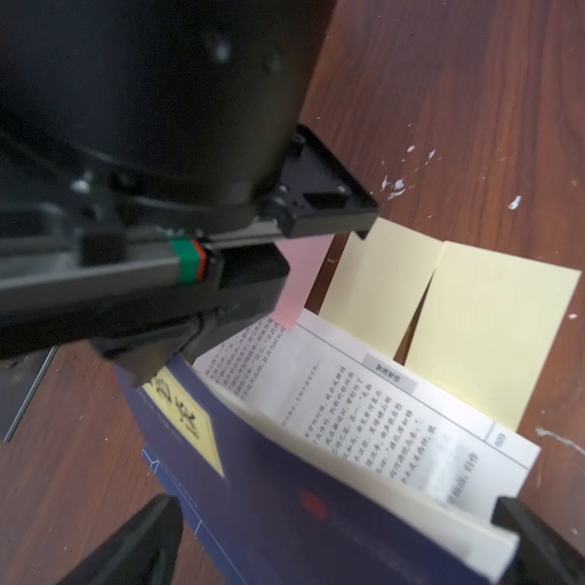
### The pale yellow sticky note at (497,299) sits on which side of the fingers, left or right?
Right for the pale yellow sticky note at (497,299).

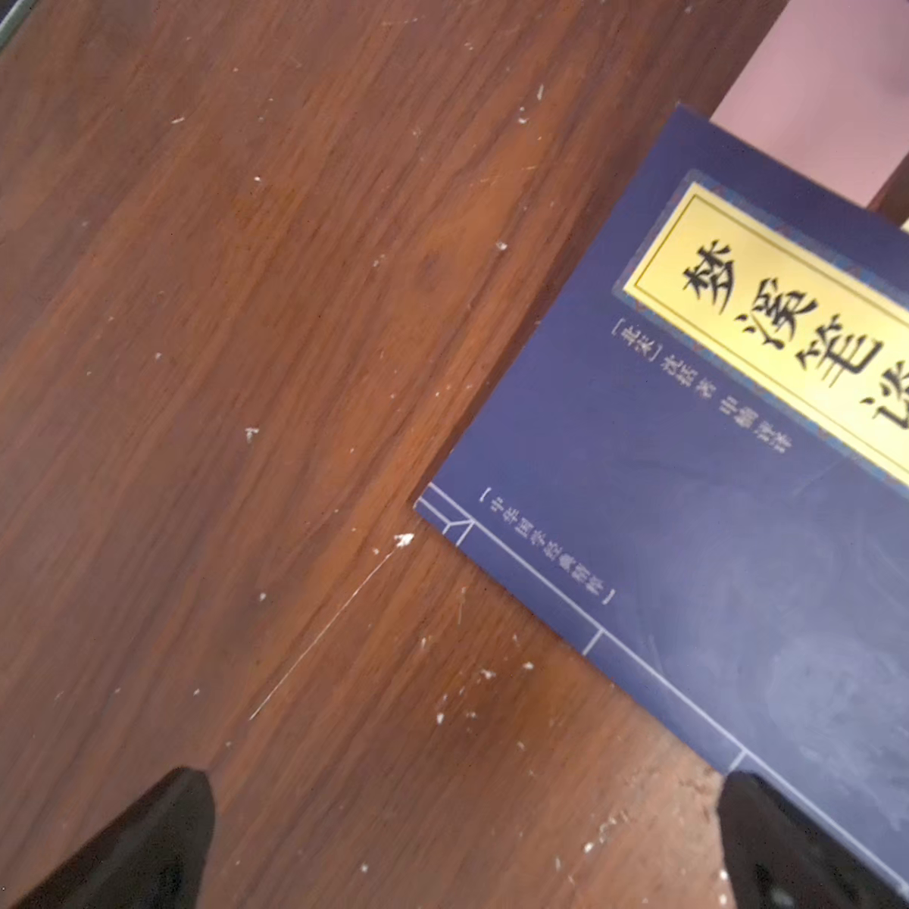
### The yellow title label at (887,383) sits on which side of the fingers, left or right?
Right for the yellow title label at (887,383).

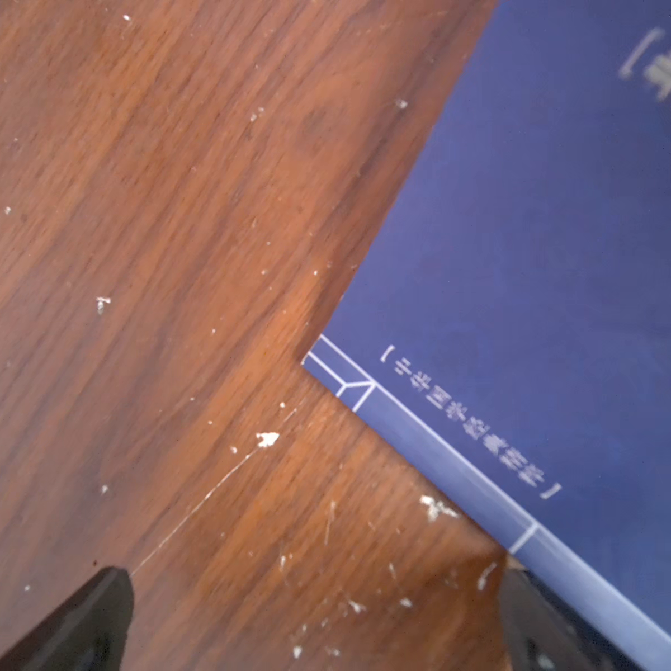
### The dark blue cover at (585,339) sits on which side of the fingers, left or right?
Right for the dark blue cover at (585,339).

